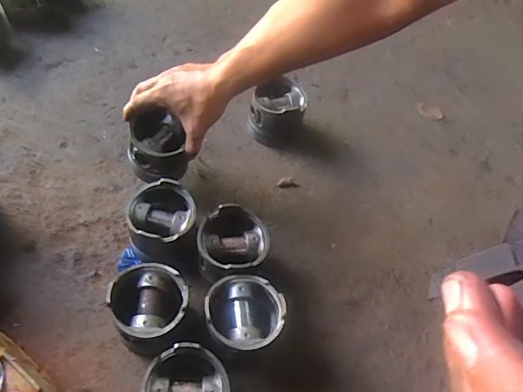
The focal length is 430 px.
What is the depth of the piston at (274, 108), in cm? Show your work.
Opposite edges: (277, 79), (277, 148)
Physical size ~ 12.0 cm
Size in the image = 148 - 79 = 69 px
Distance from the camera = focal length * physical size / size in the image = 430 * 12.0 / 69 = 74.8 cm
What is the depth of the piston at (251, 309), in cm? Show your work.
Opposite edges: (204, 313), (287, 313)
Physical size ~ 10.5 cm
Size in the image = 287 - 204 = 83 px
Distance from the camera = focal length * physical size / size in the image = 430 * 10.5 / 83 = 54.4 cm
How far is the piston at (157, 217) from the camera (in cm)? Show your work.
Opposite edges: (163, 179), (163, 263)
Physical size ~ 11.9 cm
Size in the image = 263 - 179 = 84 px
Distance from the camera = focal length * physical size / size in the image = 430 * 11.9 / 84 = 60.9 cm
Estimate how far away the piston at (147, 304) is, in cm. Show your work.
Opposite edges: (147, 263), (147, 356)
Physical size ~ 11.8 cm
Size in the image = 356 - 263 = 93 px
Distance from the camera = focal length * physical size / size in the image = 430 * 11.8 / 93 = 54.6 cm
